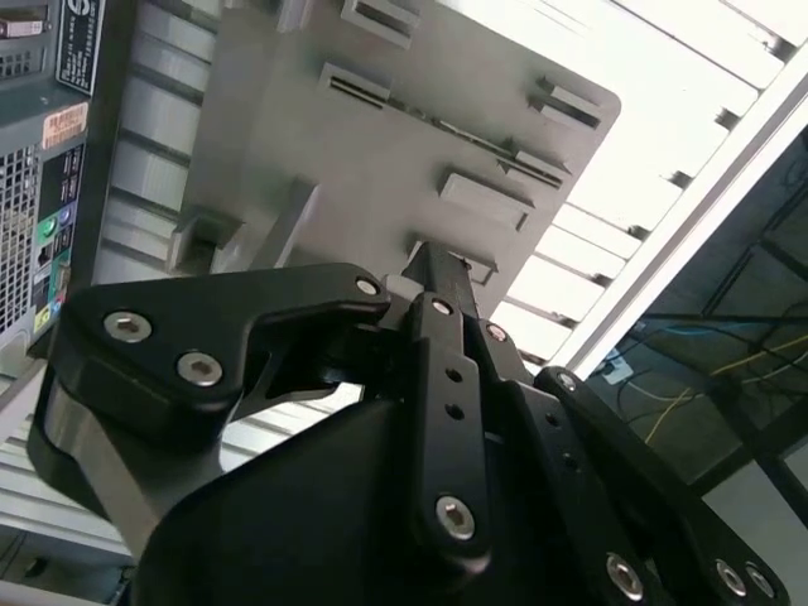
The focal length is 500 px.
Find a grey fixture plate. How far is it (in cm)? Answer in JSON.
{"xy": [282, 120], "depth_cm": 28.3}
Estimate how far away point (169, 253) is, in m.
0.285
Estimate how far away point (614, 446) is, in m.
0.105
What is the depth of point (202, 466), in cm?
7.3
